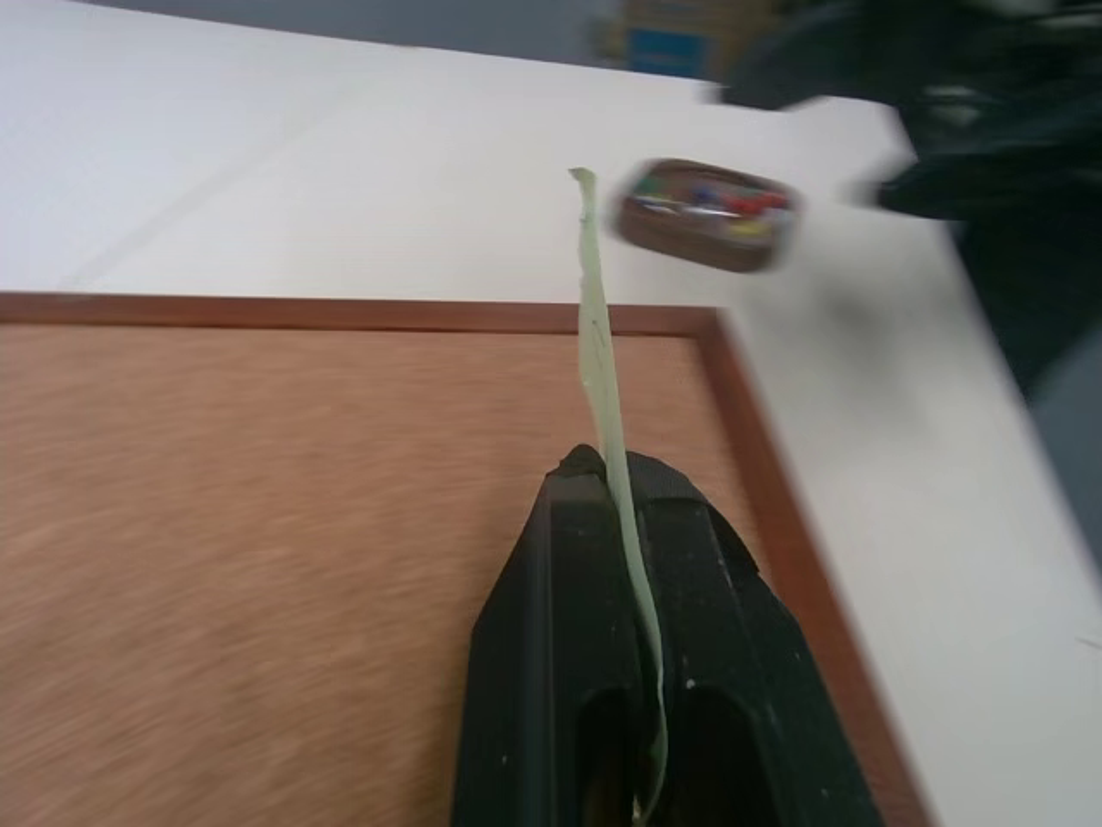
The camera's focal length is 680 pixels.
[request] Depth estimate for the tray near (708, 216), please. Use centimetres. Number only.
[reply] 33.5
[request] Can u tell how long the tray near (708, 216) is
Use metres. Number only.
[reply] 0.087
